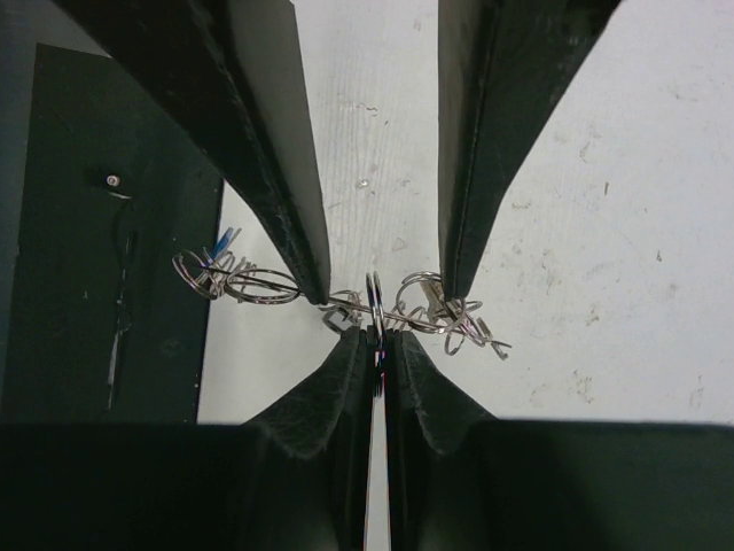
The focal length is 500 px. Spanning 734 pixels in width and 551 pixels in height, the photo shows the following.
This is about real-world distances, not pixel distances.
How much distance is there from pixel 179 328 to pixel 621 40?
1.551 feet

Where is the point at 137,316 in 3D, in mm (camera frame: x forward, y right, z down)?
(381, -172, 31)

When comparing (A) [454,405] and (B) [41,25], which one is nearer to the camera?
(A) [454,405]

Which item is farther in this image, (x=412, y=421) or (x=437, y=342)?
(x=437, y=342)

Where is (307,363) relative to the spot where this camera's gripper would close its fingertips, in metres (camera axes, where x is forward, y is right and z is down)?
(0.264, -0.052, 0.054)

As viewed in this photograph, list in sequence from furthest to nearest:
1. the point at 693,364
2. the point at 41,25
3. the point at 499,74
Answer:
the point at 693,364 > the point at 41,25 > the point at 499,74

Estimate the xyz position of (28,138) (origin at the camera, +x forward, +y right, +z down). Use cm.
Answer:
(35.9, -23.9, -9.7)

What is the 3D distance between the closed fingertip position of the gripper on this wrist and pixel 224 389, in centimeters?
28.6

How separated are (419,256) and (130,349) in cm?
23.9

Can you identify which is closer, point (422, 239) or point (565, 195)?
point (422, 239)

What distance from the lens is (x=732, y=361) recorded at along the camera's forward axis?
0.514 metres

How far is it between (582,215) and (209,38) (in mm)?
455

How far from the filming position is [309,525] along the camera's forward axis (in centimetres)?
6.1

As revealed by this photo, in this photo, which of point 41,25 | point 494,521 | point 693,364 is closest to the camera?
point 494,521

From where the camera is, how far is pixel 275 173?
3.54 inches

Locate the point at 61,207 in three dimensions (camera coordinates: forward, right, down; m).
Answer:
(0.364, -0.219, -0.049)

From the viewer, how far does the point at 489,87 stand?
0.075 meters

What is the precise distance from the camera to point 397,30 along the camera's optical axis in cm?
41.2

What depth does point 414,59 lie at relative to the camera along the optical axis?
0.417m

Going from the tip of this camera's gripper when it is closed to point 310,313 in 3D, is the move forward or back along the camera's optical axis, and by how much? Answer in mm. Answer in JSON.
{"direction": "forward", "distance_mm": 263}

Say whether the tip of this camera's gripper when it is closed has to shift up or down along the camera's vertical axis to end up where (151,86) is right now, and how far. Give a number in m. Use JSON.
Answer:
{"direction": "up", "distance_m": 0.046}

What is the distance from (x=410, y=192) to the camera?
0.423 metres

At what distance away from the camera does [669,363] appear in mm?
495

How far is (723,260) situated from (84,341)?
600 millimetres

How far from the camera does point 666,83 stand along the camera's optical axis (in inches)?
18.61

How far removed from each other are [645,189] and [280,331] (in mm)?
373

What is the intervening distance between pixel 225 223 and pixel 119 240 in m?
0.076
